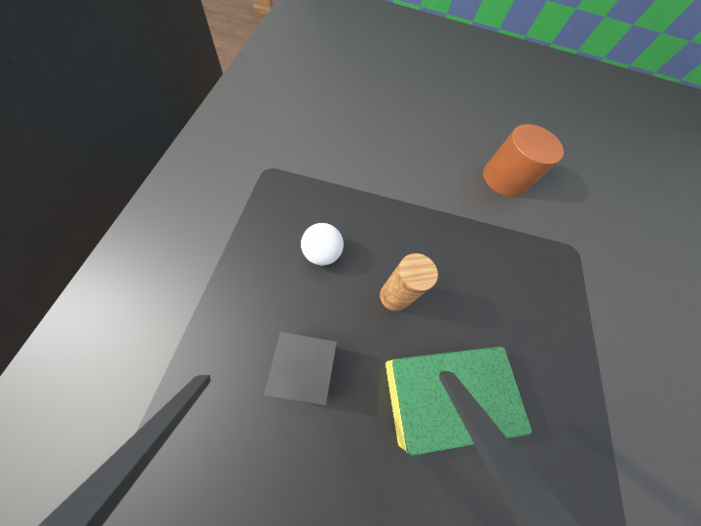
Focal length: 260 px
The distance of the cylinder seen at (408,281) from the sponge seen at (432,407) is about 9.6 cm.
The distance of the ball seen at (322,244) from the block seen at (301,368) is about 10.2 cm.
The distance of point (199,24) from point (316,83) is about 45.7 cm.
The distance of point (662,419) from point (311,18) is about 68.4 cm.
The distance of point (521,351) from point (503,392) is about 6.4 cm.
